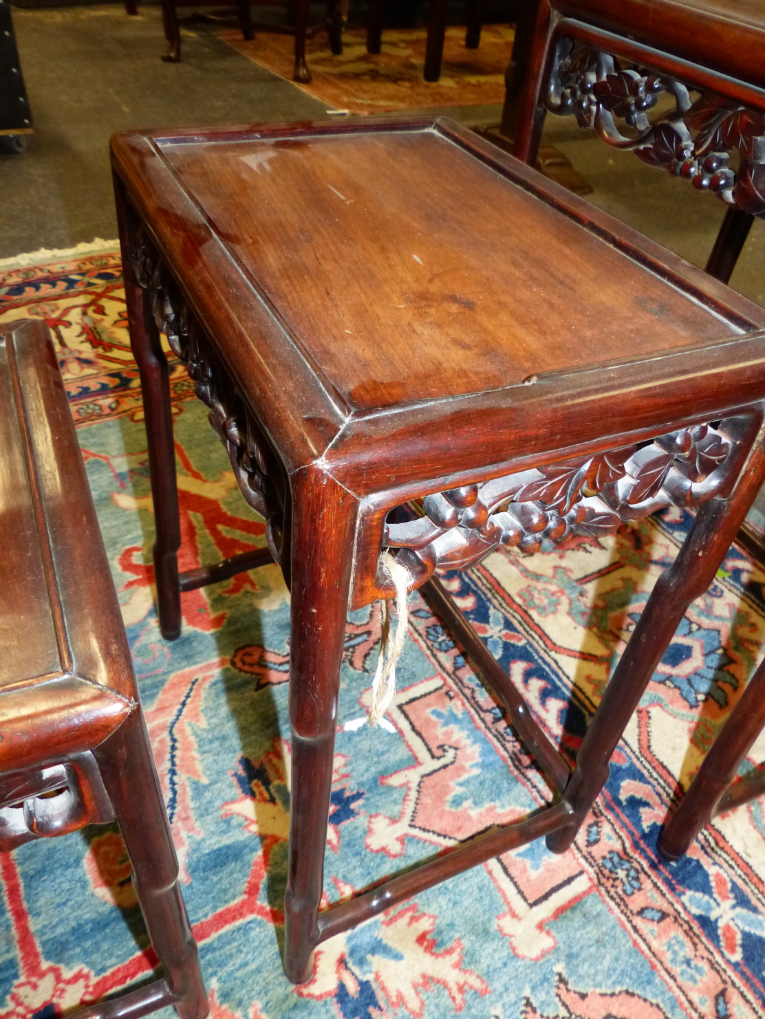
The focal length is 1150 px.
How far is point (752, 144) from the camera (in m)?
0.991
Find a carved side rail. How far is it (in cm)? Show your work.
Pixel: (564, 498)
Endpoints: (380, 572), (739, 446)
Apparent size = √((739 - 380)² + (572 - 446)²) = 380 px
Real size ≈ 26.1 cm
Distance from the camera = focal length · real size / apparent size = 1150 · 26.1 / 380 = 79.0 cm
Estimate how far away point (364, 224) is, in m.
0.918
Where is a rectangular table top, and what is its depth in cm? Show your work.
Pixel: (424, 265)
Endpoints: (163, 155), (739, 330)
Apparent size = √((739 - 163)² + (330 - 155)²) = 602 px
Real size ≈ 45.3 cm
Distance from the camera = focal length · real size / apparent size = 1150 · 45.3 / 602 = 86.5 cm
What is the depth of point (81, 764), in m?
0.735
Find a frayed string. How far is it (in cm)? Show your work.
Pixel: (389, 641)
Endpoints: (376, 725), (399, 564)
Apparent size = √((399 - 376)² + (725 - 564)²) = 163 px
Real size ≈ 11.6 cm
Distance from the camera = focal length · real size / apparent size = 1150 · 11.6 / 163 = 81.8 cm
